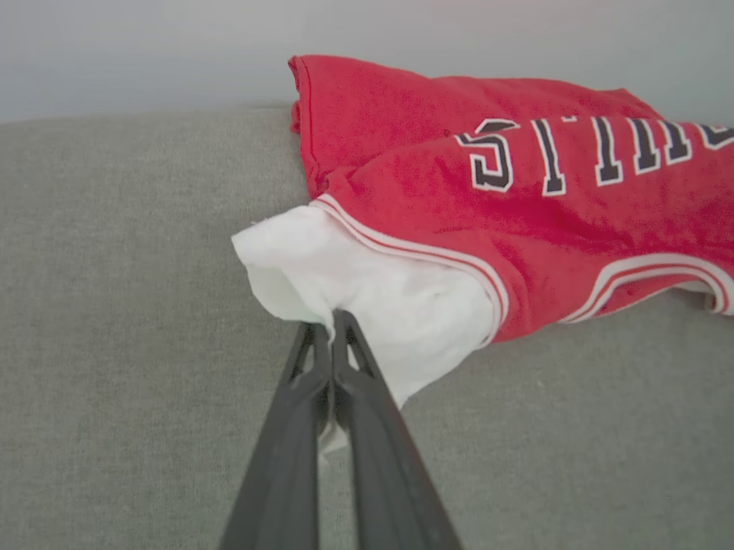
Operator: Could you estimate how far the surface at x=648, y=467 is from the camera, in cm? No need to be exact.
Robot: Approx. 22 cm.
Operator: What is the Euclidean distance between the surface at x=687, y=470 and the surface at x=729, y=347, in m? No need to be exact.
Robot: Approx. 0.08 m.
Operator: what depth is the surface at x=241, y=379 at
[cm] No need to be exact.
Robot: Approx. 20 cm.
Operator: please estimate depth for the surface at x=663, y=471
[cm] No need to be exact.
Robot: Approx. 22 cm.
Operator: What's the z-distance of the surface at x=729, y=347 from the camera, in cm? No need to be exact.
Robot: Approx. 25 cm.
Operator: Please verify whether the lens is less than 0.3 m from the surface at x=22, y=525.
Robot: Yes.
